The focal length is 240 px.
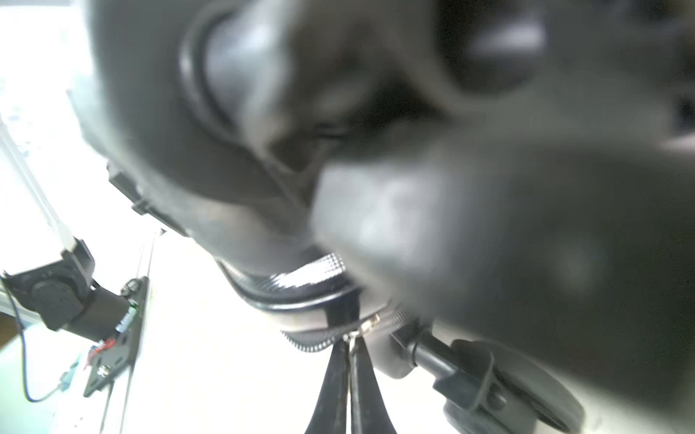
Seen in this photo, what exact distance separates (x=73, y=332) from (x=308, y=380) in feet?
1.294

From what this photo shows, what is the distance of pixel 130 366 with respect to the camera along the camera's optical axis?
332mm

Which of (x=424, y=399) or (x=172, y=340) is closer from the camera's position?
(x=424, y=399)

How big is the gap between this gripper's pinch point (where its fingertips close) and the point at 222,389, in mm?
221

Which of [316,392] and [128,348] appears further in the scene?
[128,348]

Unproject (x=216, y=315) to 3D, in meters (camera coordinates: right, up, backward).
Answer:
(-0.168, -0.126, -0.319)

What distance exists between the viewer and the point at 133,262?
0.578 m

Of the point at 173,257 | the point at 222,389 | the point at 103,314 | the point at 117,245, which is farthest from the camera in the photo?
the point at 117,245

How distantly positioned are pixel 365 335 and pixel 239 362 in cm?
22.3

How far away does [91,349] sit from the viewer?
0.376 metres

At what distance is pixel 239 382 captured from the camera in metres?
0.238

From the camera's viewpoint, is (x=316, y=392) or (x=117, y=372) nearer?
(x=316, y=392)

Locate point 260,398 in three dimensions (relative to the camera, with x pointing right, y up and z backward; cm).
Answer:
(-7.5, -15.5, -21.8)

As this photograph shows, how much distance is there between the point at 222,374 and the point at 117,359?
0.211m

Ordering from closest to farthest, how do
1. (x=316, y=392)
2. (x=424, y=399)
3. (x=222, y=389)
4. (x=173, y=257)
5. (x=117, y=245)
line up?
(x=424, y=399)
(x=316, y=392)
(x=222, y=389)
(x=173, y=257)
(x=117, y=245)

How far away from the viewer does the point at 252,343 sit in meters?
0.263

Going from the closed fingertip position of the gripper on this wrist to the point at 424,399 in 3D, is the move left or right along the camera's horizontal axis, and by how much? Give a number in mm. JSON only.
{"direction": "right", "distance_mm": 54}

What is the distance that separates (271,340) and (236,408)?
5.8 centimetres

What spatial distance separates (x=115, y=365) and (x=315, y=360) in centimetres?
32.0

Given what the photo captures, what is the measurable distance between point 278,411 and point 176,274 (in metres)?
0.353

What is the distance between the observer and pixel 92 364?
1.169 ft

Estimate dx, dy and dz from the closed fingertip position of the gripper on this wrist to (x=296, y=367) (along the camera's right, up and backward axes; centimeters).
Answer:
(-4.4, -8.0, -12.6)

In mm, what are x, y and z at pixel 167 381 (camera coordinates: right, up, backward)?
(-206, -183, -284)

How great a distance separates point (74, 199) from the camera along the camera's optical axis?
542mm

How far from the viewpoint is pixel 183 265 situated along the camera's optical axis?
45.8cm

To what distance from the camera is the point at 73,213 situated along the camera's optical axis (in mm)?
549
